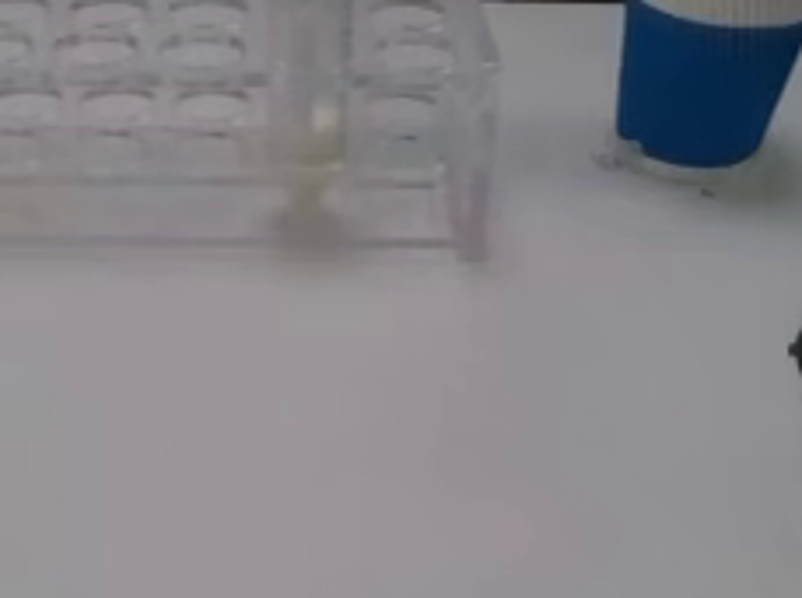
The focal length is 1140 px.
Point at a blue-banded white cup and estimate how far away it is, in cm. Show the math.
Location: (719, 8)
Endpoints: (625, 35), (800, 45)
Apparent size = sqrt((800 - 625)^2 + (45 - 35)^2) = 175 px
Real size: about 6.3 cm
Distance from the camera = focal length * real size / apparent size = 1140 * 6.3 / 175 = 41.0 cm
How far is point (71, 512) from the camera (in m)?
0.315
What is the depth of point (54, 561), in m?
0.302
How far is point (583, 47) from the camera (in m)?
0.559
